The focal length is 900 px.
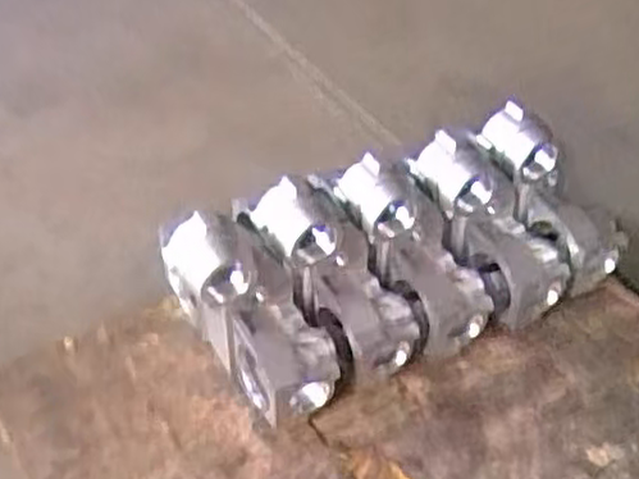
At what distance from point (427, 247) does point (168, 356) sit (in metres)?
0.536

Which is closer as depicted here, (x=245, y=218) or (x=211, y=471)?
(x=211, y=471)

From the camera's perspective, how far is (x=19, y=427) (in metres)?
1.639

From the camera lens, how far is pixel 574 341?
176.0 cm

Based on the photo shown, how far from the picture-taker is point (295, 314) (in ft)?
5.437

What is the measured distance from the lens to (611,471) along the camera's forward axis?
1.572 m

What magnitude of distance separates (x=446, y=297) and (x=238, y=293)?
412 mm

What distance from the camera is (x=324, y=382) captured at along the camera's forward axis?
1.577m

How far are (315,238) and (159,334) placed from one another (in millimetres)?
403

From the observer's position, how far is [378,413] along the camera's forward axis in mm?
1642

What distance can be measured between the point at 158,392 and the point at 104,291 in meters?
0.402

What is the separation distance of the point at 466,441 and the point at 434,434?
0.058 metres

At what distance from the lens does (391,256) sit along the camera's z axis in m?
1.730

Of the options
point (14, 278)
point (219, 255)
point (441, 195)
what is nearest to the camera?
point (219, 255)

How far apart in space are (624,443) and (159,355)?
0.859 meters

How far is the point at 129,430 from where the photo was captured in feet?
5.220

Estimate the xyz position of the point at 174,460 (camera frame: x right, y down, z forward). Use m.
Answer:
(-0.253, 0.386, 1.567)

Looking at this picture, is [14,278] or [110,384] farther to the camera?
[14,278]

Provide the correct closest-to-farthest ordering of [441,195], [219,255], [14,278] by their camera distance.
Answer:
[219,255], [441,195], [14,278]

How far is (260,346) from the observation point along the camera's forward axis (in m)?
1.575

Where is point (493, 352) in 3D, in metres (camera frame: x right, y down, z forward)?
(0.332, 0.216, 1.709)

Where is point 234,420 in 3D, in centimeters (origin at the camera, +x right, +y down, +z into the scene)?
(-15.3, 32.9, 162.7)
